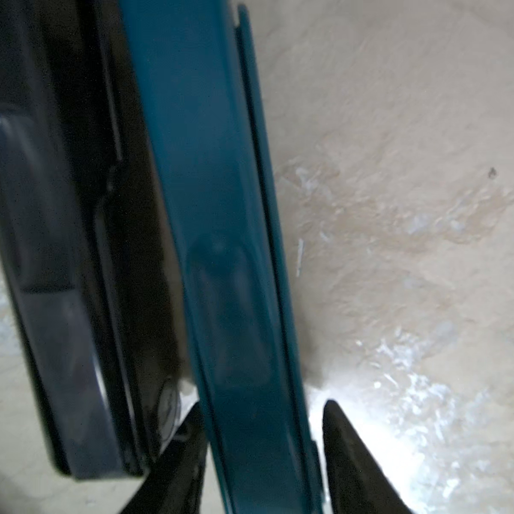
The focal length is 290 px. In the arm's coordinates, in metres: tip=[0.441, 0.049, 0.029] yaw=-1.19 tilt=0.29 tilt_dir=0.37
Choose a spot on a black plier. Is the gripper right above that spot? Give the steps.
Black plier: at (60, 266)
Spot straight below the gripper: (272, 394)
Gap right in the picture ≈ -0.046 m
Gap up in the picture ≈ 0.052 m
Picture right, in the arm's axes = (cos(yaw), sin(yaw)) = (cos(-1.19), sin(-1.19)) = (0.372, -0.928)
Picture up, in the arm's axes = (-sin(yaw), cos(yaw)) = (0.928, 0.372)
Move = gap right · picture right + gap up · picture up = -0.046 · (0.372, -0.928) + 0.052 · (0.928, 0.372) = (0.031, 0.062) m
New position = tip + move = (0.441, 0.049) + (0.031, 0.062) = (0.472, 0.111) m
Length of the move = √(0.031² + 0.062²) = 0.069 m
Lined up (within 0.02 m)? 0.069 ≥ 0.02, so no
